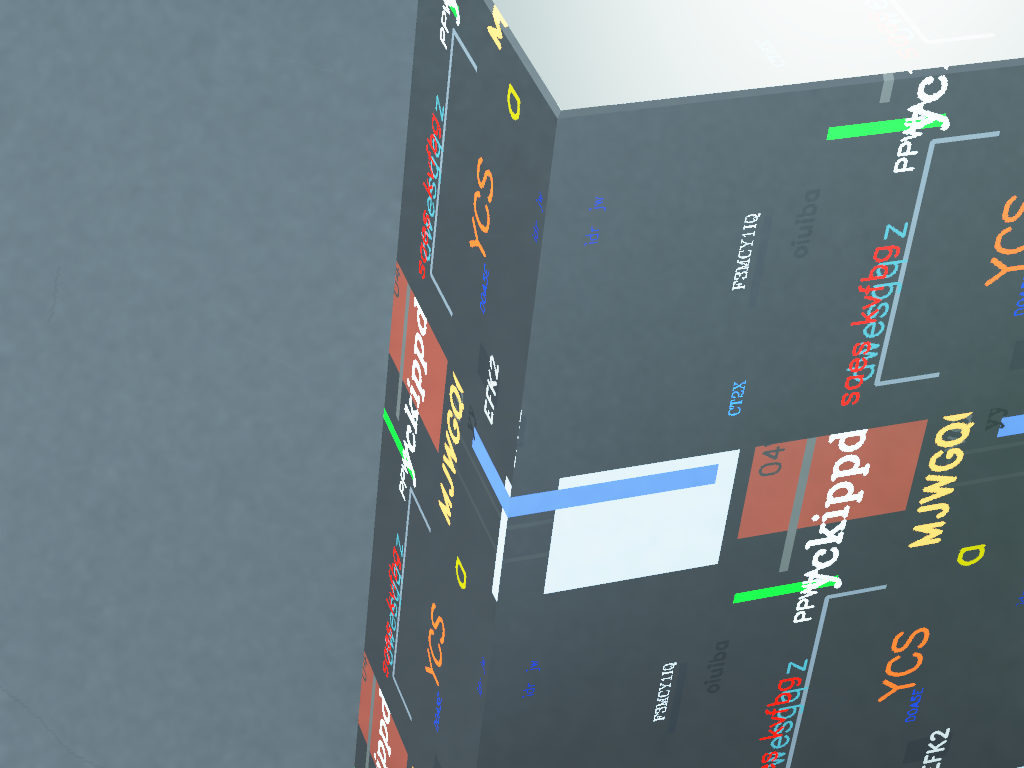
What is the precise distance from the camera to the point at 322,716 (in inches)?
23.68

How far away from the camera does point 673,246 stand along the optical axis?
0.404 m

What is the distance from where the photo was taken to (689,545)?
44.8 cm

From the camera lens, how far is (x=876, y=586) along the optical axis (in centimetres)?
47.2

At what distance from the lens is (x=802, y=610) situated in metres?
0.469

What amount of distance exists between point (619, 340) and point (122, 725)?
0.734ft

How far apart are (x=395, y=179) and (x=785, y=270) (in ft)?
1.191

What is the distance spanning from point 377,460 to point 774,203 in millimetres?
280

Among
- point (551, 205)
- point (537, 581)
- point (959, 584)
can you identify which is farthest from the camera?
point (959, 584)

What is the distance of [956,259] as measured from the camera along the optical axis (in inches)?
16.79

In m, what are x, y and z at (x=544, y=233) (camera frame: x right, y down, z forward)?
(0.005, -0.022, 0.394)

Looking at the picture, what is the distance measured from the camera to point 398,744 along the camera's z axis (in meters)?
0.514

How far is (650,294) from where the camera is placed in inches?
16.10

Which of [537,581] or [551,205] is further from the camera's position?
[537,581]

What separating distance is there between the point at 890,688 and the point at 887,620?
1.9 centimetres

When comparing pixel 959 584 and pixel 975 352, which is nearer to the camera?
pixel 975 352

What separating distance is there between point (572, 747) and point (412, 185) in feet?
0.339

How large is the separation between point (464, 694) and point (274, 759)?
13.4cm

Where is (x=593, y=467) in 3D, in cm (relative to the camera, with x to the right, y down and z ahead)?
(1.3, 1.3, 42.9)

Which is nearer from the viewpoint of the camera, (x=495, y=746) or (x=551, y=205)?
(x=551, y=205)

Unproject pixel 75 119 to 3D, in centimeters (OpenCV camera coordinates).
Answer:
(-12.7, -7.7, 77.6)

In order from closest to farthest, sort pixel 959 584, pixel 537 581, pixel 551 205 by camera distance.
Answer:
1. pixel 551 205
2. pixel 537 581
3. pixel 959 584

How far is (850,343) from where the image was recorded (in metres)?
0.431
